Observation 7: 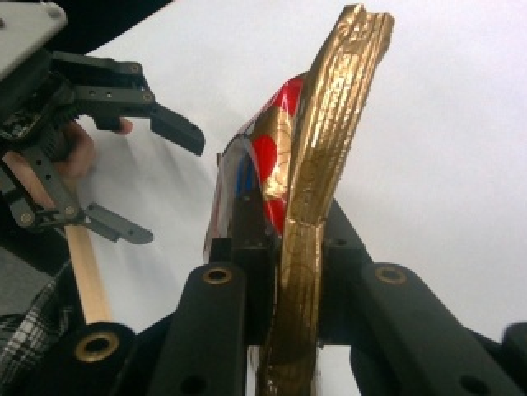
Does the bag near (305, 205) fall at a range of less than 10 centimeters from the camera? yes
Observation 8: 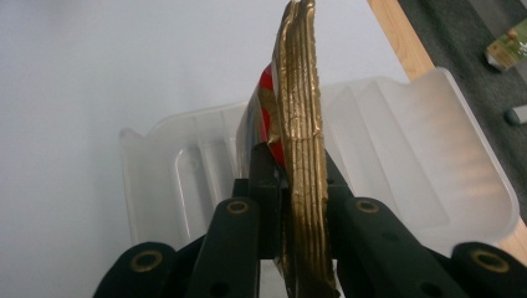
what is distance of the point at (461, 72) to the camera 116.1 centimeters
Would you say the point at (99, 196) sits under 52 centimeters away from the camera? yes
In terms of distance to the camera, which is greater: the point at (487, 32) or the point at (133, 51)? the point at (487, 32)
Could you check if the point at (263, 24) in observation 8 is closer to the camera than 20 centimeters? no
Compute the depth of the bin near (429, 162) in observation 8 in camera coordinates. 22.9 centimeters
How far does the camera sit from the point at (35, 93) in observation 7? 20.3 centimeters
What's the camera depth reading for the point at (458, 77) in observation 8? 115.1 centimeters
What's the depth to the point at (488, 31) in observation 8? 124.4 centimeters
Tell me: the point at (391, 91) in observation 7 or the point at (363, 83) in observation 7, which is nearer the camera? the point at (363, 83) in observation 7
